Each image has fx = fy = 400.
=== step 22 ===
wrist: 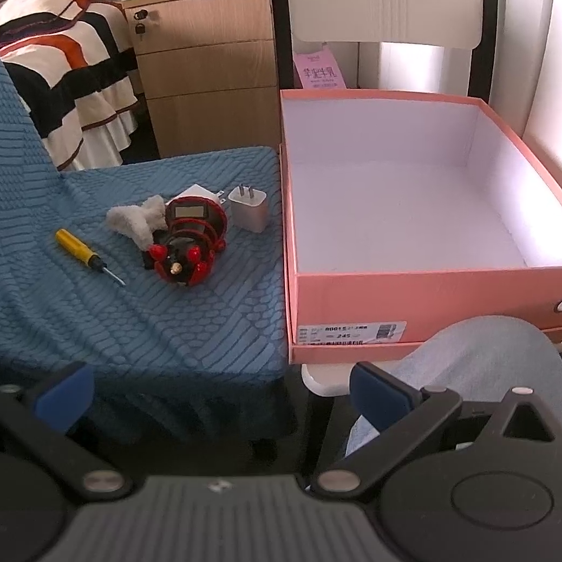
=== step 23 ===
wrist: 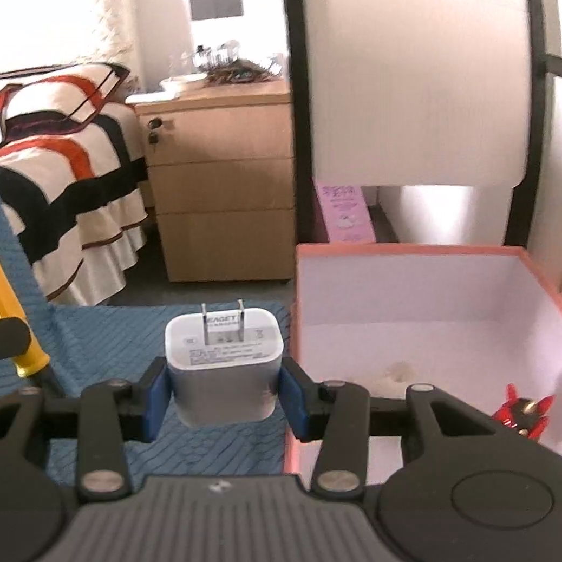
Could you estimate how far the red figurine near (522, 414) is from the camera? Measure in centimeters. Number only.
26.8
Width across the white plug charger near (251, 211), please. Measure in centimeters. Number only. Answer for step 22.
4.6
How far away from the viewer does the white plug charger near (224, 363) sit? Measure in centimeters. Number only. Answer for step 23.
11.5
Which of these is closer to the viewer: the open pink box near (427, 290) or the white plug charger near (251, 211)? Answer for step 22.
open pink box
